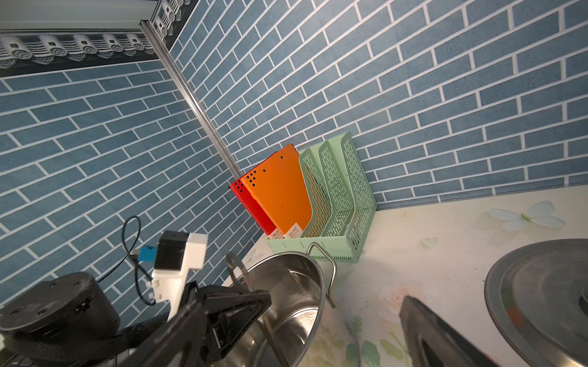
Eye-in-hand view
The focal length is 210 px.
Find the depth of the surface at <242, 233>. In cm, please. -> 101.1 cm.
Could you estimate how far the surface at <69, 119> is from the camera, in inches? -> 24.8 in.
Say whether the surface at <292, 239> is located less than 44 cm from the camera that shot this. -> No.
